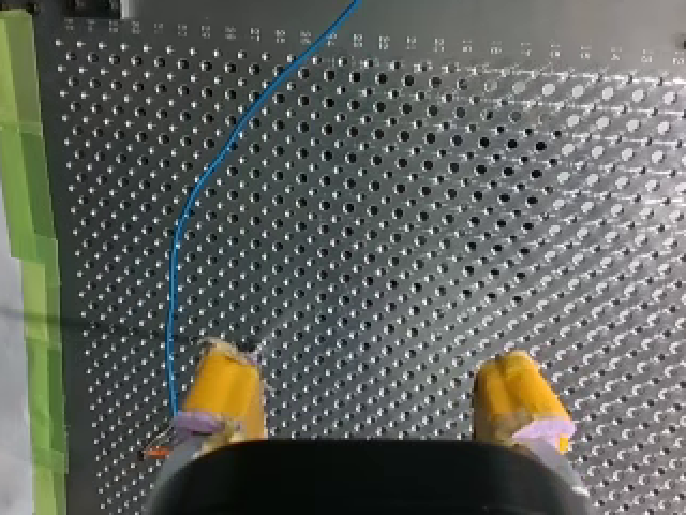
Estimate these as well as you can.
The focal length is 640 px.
If I'm looking through this camera, how far away is pixel (232, 157) in inches?
=> 20.9 inches.
how far away is pixel (232, 157) from pixel (43, 430)
(in inches)
=> 14.5 inches.
How far from the camera would you say pixel (311, 301) is in inches?
=> 21.7 inches.
